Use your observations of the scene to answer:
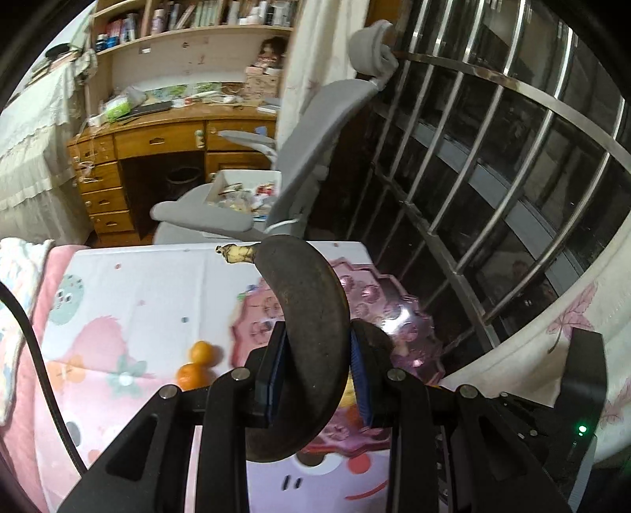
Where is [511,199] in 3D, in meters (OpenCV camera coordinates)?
(0.325, -0.112, 0.291)

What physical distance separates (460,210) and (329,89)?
542 mm

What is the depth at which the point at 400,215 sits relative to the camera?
0.605 m

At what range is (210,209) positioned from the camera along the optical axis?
1.563 ft

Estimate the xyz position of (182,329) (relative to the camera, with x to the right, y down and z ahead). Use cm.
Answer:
(-19.6, 9.1, 31.5)

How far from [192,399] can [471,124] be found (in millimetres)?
568

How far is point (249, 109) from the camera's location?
0.940 meters

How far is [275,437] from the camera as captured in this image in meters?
0.092

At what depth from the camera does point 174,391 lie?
6.6 centimetres

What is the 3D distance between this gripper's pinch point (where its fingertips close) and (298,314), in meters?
0.024

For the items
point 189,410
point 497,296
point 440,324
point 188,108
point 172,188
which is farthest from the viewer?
point 172,188

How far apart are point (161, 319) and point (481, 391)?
0.450 meters

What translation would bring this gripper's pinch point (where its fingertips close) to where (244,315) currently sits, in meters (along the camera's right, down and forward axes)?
(-0.085, 0.023, 0.152)

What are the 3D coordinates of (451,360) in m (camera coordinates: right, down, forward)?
(0.288, 0.194, 0.425)

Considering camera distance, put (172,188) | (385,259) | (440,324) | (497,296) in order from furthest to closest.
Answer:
1. (172,188)
2. (385,259)
3. (440,324)
4. (497,296)

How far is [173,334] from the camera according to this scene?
0.306 metres

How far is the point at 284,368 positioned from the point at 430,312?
49.2 cm

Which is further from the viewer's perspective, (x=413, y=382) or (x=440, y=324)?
(x=440, y=324)

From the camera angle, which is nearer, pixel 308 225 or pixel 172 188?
pixel 308 225

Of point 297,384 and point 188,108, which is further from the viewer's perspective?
point 188,108

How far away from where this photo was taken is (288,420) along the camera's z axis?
0.307ft

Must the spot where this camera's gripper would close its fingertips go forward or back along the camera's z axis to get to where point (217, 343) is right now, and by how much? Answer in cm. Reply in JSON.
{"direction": "forward", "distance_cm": 18.5}

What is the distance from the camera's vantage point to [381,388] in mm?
73

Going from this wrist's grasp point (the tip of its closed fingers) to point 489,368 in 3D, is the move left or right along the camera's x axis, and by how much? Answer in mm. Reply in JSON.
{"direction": "right", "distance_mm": 196}

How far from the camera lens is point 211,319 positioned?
33.7 centimetres

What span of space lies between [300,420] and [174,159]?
1702 mm

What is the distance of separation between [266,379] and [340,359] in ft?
0.114
